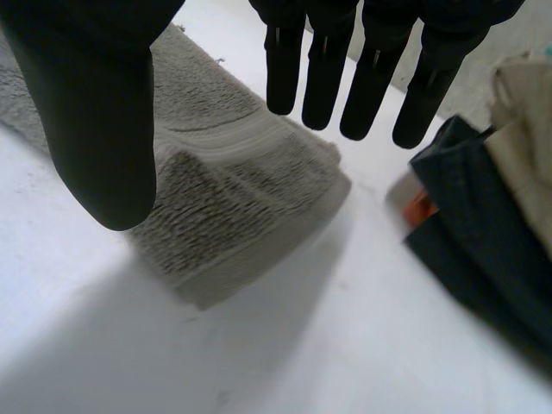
Prompt: How much distance separates the camera from the spot at pixel (398, 348), in millimeters? Roughly is fine. Digits only.
Response: 197

Prompt: I want to know how far the spot at pixel (301, 387) is from the spot at pixel (481, 231). Answer in millimeters. Roughly is fine. Digits only.
Response: 146

Prompt: What distance is the spot at pixel (214, 311) from the camera at, in millimeters? Roughly is fine. Digits only.
Response: 161

Prompt: Is the spot at pixel (481, 231) farther from the camera than the spot at pixel (301, 387)?
Response: yes

Prompt: Along the viewing direction, how far away is the spot at pixel (448, 193), in millimeters? Roughly is fine. Digits only.
Response: 218

Prompt: What's the range from the camera to the spot at pixel (63, 205), in millimeters? Roughly is fine. Digits only.
Response: 162

Prompt: Camera-to-spot at pixel (36, 187) range, in millimeters? Roughly is fine. Digits only.
Response: 162

